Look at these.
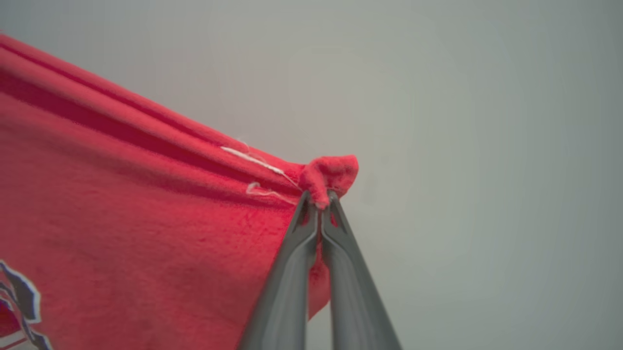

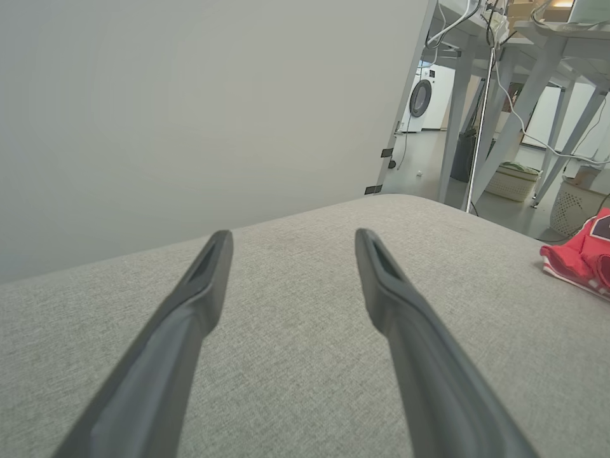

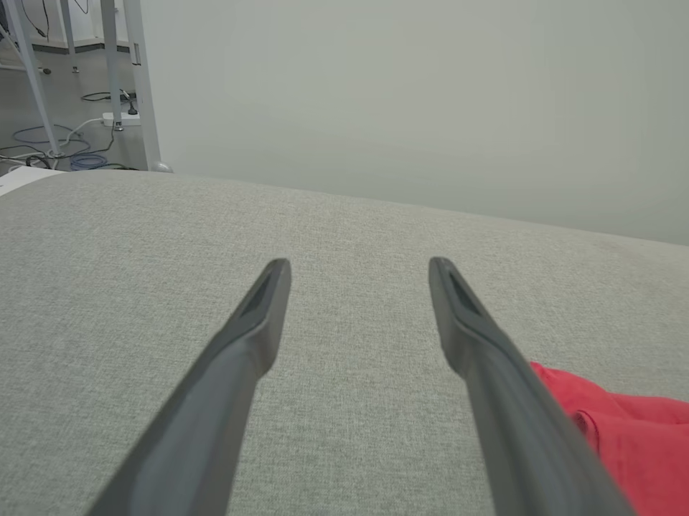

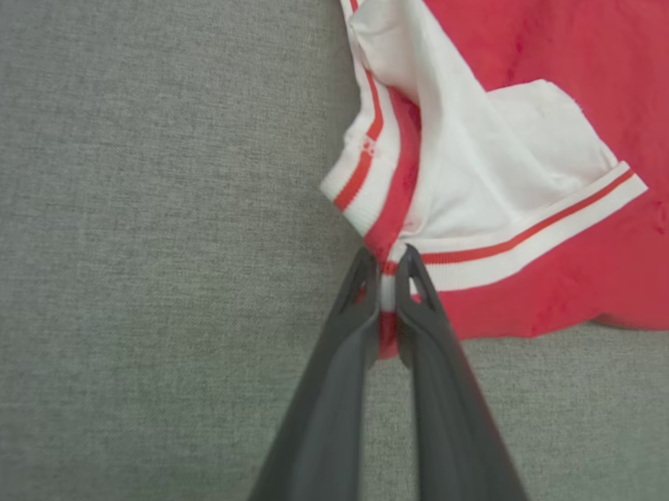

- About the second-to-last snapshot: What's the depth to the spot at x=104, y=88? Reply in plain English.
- 183.8 centimetres from the camera.
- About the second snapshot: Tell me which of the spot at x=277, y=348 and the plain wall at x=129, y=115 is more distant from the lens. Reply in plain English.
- Farther: the plain wall at x=129, y=115
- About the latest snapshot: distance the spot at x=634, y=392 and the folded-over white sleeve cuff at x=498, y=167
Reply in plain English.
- I get 12.4 centimetres.
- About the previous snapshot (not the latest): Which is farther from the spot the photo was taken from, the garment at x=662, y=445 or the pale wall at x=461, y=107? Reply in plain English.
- I think the pale wall.
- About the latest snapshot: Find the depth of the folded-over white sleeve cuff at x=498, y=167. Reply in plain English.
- 14.5 centimetres or so.
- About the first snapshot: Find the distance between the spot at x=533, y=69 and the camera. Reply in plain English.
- That's 19.1 centimetres.
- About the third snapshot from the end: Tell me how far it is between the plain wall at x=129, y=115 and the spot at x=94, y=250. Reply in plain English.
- That's roughly 20.3 centimetres.
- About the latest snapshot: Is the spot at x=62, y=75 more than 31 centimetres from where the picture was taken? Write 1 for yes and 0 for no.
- 0
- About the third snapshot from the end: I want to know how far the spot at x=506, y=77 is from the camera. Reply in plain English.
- Approximately 117.4 centimetres.
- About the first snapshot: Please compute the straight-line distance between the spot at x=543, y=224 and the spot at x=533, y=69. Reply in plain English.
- I'd say 22.1 centimetres.
